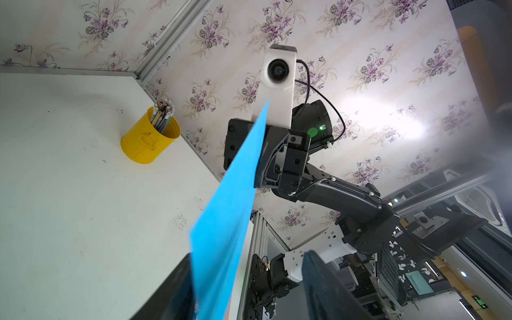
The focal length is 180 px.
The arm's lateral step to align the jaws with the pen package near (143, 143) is 0.27 metres to the left.
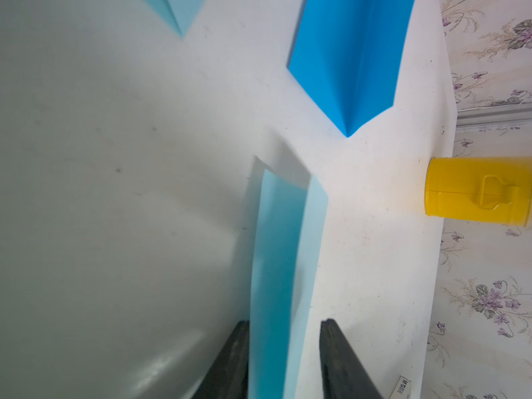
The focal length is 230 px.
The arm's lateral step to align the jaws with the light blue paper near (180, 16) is 0.03 metres to the left.
